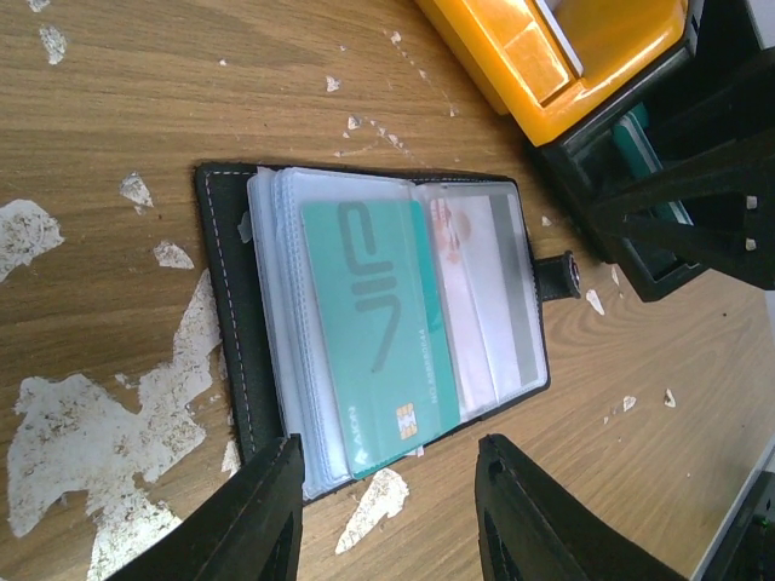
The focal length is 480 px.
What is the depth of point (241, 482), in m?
0.072
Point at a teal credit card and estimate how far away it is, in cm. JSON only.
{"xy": [369, 247], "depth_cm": 15.8}
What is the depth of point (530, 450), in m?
0.223
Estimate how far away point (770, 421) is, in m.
0.507
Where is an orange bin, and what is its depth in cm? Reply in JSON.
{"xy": [545, 63], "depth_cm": 19.1}
